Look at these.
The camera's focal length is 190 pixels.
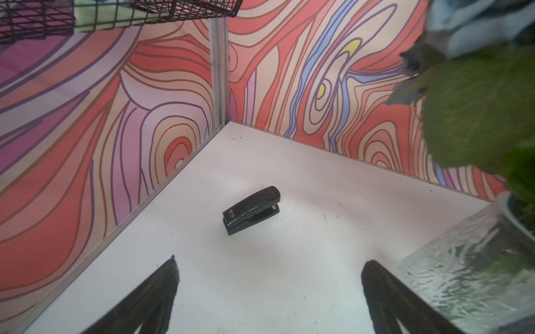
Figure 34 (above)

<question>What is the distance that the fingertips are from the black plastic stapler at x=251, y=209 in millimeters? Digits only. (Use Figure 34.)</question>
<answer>209</answer>
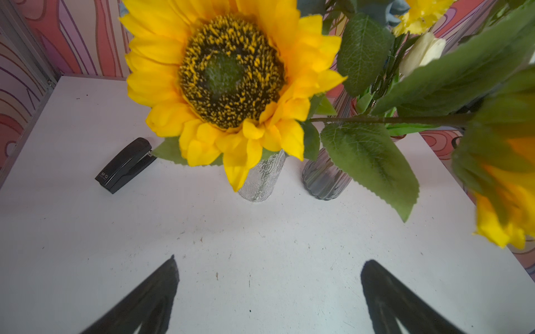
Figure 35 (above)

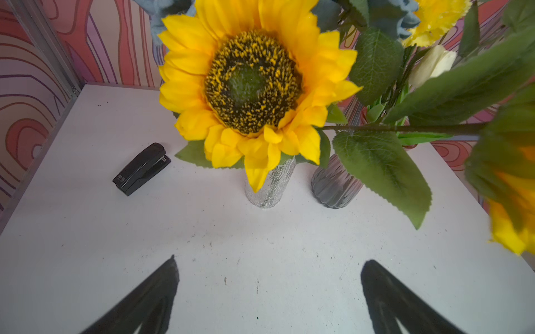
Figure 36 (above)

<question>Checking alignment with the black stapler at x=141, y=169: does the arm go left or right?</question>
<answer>left</answer>
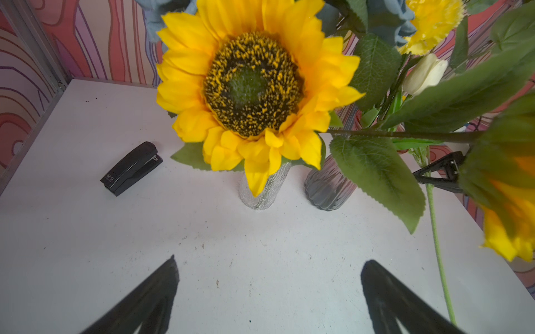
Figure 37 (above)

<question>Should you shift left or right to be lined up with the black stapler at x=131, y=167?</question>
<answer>left</answer>
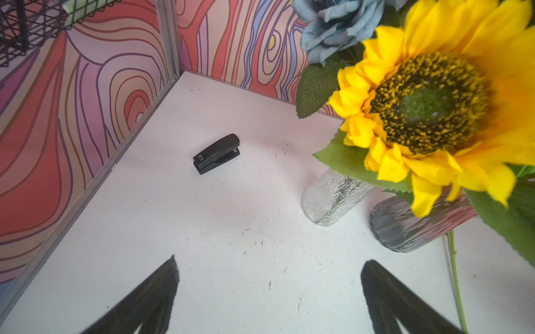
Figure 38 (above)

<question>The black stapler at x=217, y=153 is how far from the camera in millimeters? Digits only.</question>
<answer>382</answer>
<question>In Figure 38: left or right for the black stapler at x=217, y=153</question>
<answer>left</answer>
